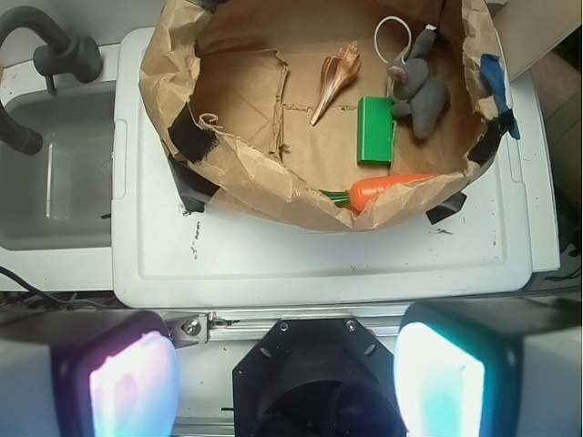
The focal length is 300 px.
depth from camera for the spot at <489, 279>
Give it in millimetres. ~270 millimetres
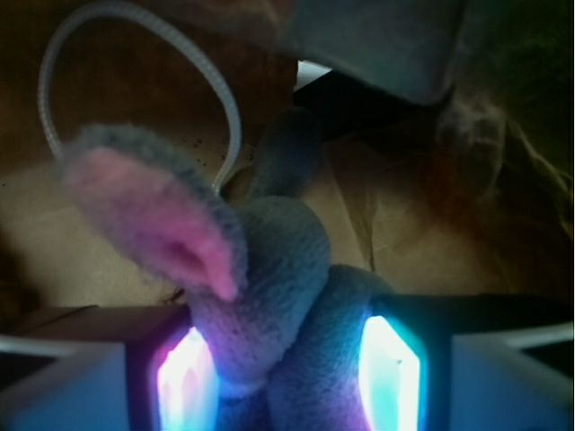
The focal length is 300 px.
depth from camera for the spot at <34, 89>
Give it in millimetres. ~64 millimetres
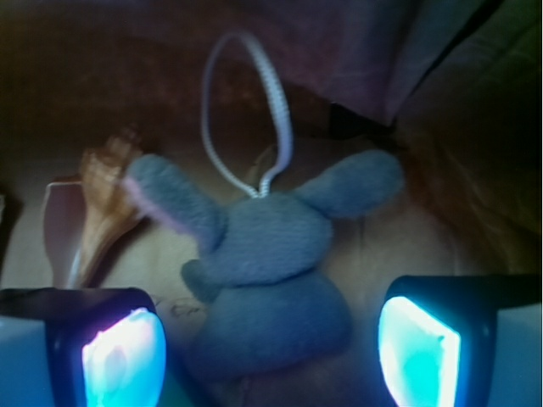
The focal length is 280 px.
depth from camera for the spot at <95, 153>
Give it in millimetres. ~94 millimetres
